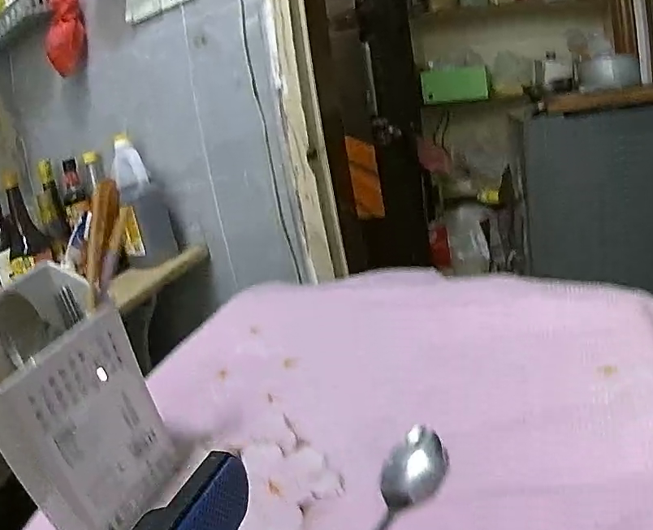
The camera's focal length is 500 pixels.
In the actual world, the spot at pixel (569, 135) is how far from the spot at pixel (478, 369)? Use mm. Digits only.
806

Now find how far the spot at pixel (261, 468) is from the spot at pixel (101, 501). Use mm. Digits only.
119

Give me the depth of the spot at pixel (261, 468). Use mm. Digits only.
329

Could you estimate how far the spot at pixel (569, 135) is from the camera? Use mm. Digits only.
969

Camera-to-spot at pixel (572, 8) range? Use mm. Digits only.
1659

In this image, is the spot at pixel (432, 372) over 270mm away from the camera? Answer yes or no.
yes

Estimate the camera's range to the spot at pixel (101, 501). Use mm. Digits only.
283

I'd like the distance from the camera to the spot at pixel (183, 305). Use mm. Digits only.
1038

